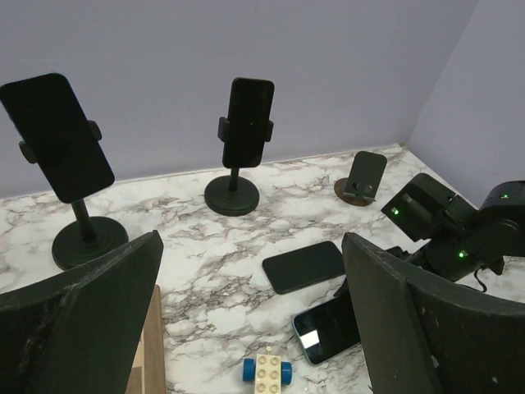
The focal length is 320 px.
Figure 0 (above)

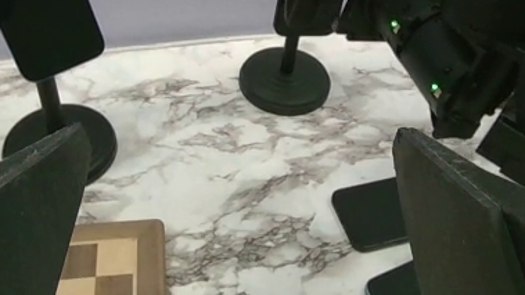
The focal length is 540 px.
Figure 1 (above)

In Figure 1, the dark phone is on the right.
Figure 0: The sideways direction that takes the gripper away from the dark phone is right.
